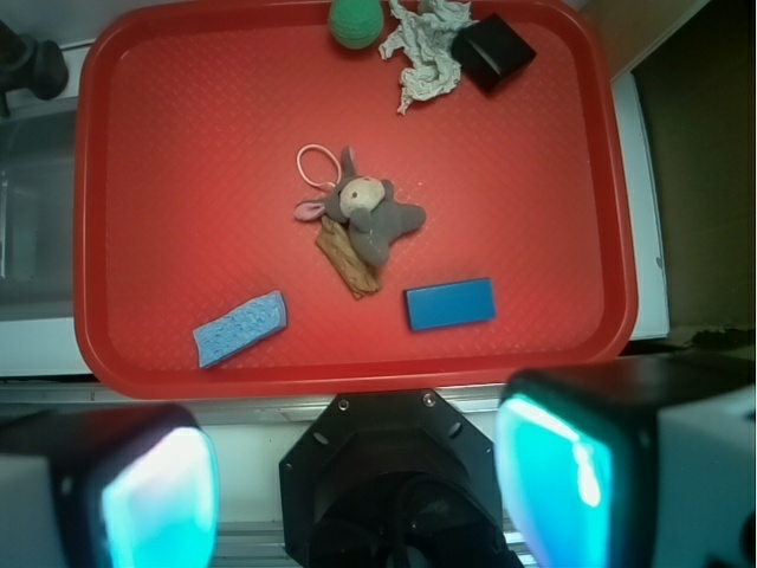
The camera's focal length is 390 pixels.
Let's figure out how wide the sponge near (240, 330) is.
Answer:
About 2.7 cm
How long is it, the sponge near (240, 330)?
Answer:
About 6.8 cm
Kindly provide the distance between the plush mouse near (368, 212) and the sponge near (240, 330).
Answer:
About 11.9 cm
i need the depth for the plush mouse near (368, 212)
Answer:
About 26.4 cm
